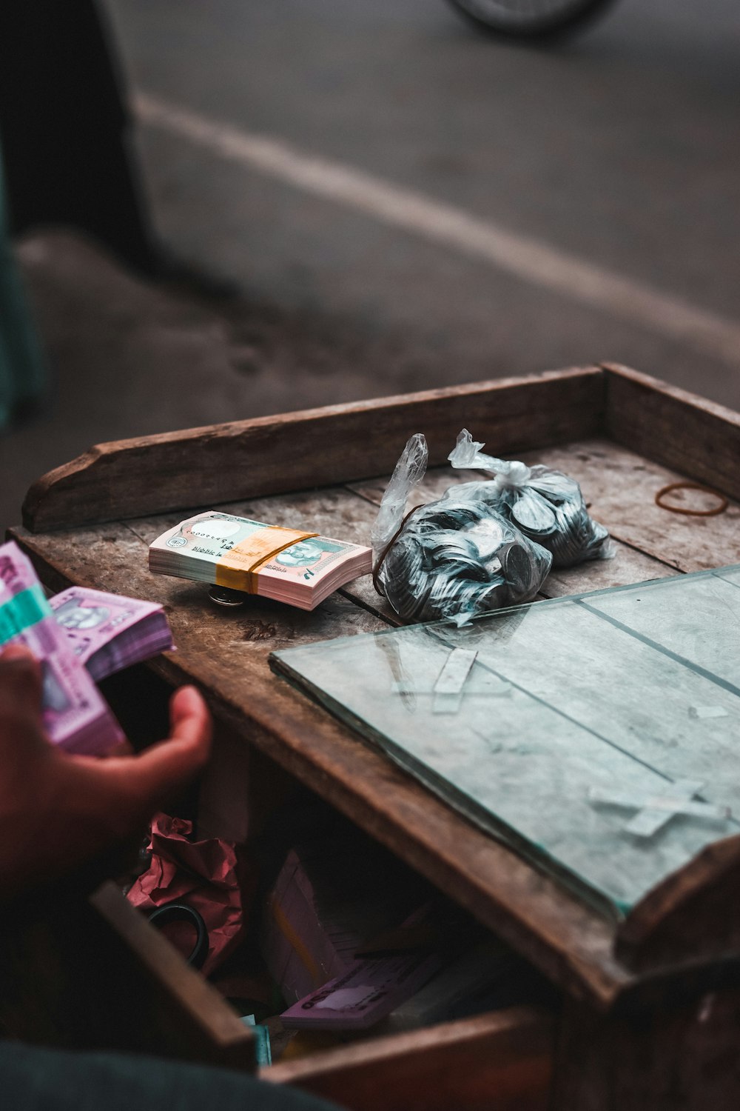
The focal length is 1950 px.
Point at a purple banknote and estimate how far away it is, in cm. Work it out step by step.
Location: (110, 629)
Edge pixels: (55, 613), (173, 646)
Size in the image = sqrt((173 - 55)^2 + (646 - 613)^2) = 123 px
Real size: about 6.6 cm
Depth = focal length * real size / size in the image = 1950 * 6.6 / 123 = 104.6 cm
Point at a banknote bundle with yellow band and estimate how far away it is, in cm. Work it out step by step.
Location: (257, 558)
Edge pixels: (151, 544), (368, 573)
Size in the image = sqrt((368 - 151)^2 + (573 - 544)^2) = 219 px
Real size: about 13.3 cm
Depth = focal length * real size / size in the image = 1950 * 13.3 / 219 = 118.4 cm
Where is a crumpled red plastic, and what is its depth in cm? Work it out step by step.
Location: (197, 882)
Edge pixels: (152, 819), (240, 940)
Size in the image = sqrt((240 - 152)^2 + (940 - 819)^2) = 150 px
Real size: about 9.2 cm
Depth = focal length * real size / size in the image = 1950 * 9.2 / 150 = 119.6 cm
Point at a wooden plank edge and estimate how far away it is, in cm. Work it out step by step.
Location: (306, 446)
Edge pixels: (27, 500), (599, 393)
Size in the image = sqrt((599 - 27)^2 + (500 - 393)^2) = 582 px
Real size: about 40.7 cm
Depth = focal length * real size / size in the image = 1950 * 40.7 / 582 = 136.4 cm
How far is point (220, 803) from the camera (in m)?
1.202
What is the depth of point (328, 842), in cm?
120.0
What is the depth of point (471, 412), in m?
1.428
